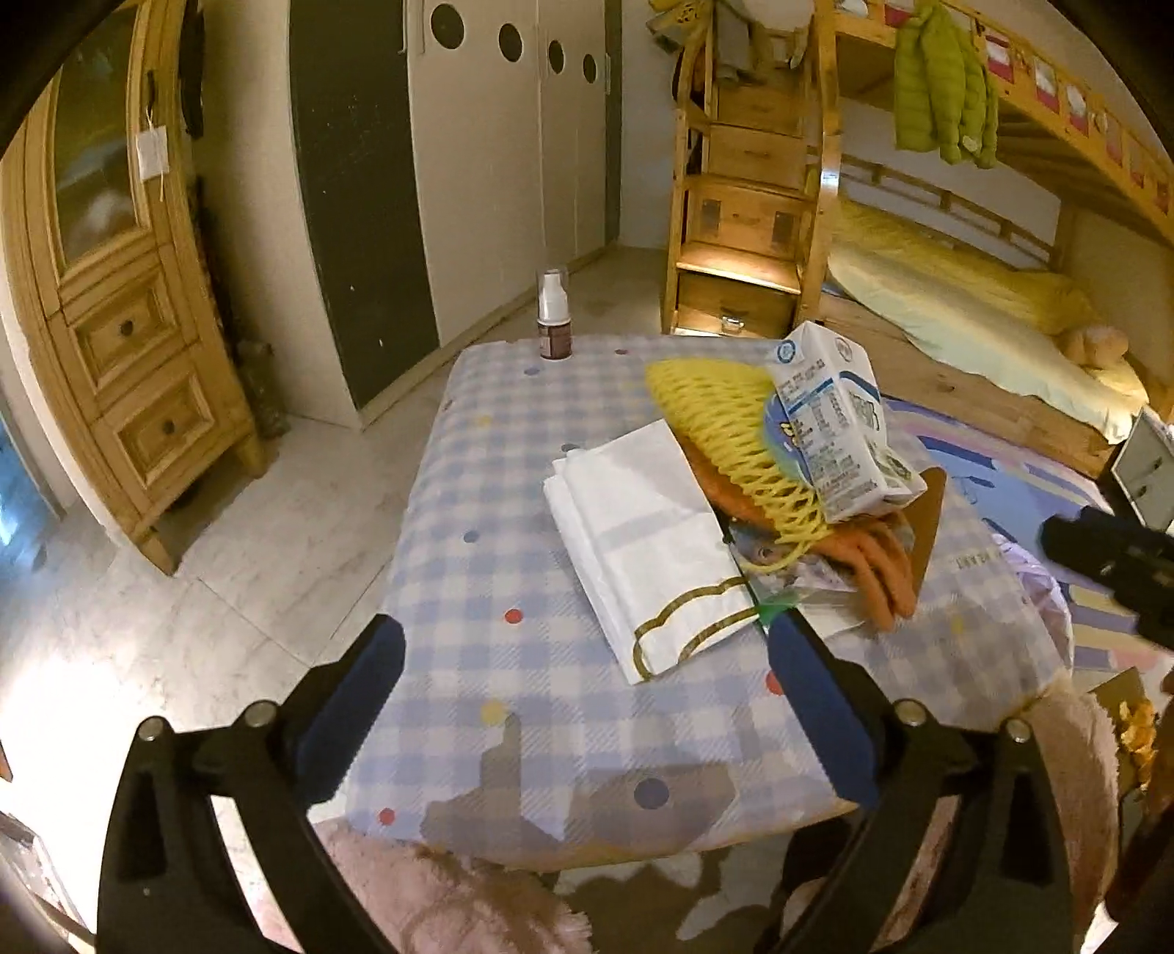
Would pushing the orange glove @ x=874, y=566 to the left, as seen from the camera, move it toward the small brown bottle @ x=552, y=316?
yes

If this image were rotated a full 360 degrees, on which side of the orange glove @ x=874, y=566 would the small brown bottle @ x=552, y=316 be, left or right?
left

